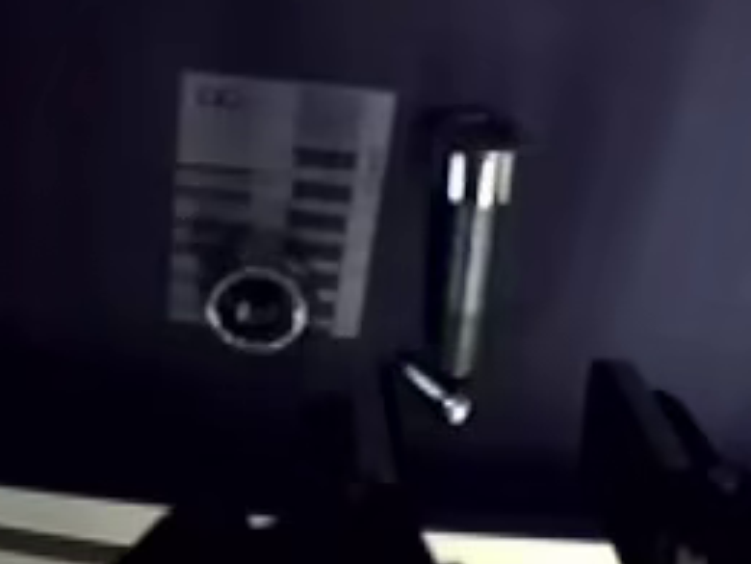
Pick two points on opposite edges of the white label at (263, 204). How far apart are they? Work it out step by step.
Physical span: about 3.6 cm
Edge pixels: (173, 197), (378, 214)
Apparent span = sqrt((378 - 173)^2 + (214 - 197)^2) = 206 px
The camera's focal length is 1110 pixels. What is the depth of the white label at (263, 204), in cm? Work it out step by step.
Distance from the camera = focal length * physical span / apparent span = 1110 * 3.6 / 206 = 19.4 cm
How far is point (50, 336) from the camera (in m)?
0.21
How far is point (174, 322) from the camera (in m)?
0.21
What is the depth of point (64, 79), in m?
0.18
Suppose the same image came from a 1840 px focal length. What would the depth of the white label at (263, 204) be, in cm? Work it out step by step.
Distance from the camera = focal length * physical span / apparent span = 1840 * 3.6 / 206 = 32.2 cm
